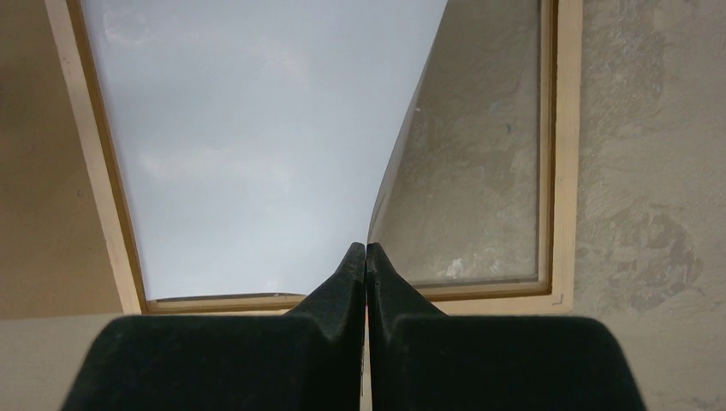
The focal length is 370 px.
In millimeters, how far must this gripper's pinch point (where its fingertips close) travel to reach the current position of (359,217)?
126

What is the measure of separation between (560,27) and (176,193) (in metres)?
0.285

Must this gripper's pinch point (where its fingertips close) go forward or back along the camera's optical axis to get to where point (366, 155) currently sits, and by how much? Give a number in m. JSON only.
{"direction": "forward", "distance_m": 0.115}

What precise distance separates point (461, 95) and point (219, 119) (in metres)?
0.171

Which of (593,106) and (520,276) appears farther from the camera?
(520,276)

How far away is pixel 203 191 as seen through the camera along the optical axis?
0.277m

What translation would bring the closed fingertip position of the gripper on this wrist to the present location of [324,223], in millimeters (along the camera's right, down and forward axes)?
(-33, -6, 128)

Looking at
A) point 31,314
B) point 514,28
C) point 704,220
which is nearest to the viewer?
point 514,28

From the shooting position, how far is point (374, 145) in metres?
0.263

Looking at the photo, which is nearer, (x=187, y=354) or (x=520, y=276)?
(x=187, y=354)

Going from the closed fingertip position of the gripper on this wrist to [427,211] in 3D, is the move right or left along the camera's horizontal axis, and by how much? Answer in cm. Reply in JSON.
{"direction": "right", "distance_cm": 4.4}

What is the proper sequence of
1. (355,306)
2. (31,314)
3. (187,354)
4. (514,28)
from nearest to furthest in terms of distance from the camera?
(187,354), (355,306), (514,28), (31,314)

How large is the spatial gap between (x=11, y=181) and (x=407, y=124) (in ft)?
1.001

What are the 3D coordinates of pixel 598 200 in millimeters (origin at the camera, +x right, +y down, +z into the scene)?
(163, -8, 263)

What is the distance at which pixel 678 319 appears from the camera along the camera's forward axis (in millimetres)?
279

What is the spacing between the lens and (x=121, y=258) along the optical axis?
27.4 cm

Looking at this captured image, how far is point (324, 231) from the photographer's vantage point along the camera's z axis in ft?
0.916

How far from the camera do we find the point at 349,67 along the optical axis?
0.827 ft

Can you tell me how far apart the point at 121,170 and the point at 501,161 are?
278mm

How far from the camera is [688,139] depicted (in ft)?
0.821

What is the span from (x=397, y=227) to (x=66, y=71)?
9.81 inches

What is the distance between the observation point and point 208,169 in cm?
27.3

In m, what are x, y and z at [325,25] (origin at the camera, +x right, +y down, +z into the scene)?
(-0.030, -0.125, 0.247)

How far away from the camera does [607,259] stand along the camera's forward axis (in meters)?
0.272

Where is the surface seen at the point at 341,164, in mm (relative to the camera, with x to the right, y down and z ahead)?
(-21, -34, 267)

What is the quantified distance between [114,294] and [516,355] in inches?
13.82
